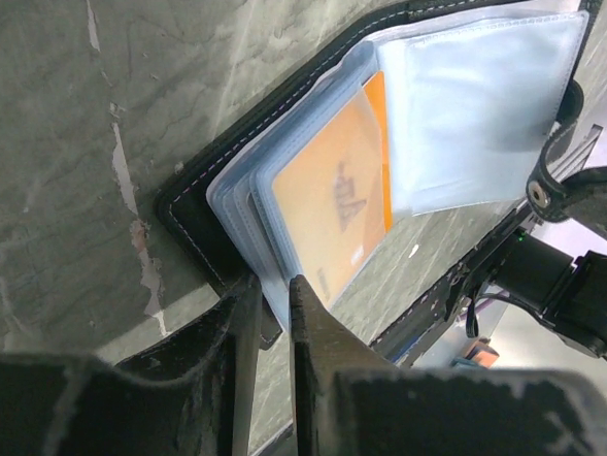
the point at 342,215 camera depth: 0.154 meters
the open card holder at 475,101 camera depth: 0.163 meters
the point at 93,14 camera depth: 0.083 meters
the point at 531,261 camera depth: 0.443 meters
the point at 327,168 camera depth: 0.135 meters
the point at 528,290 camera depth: 0.440 meters
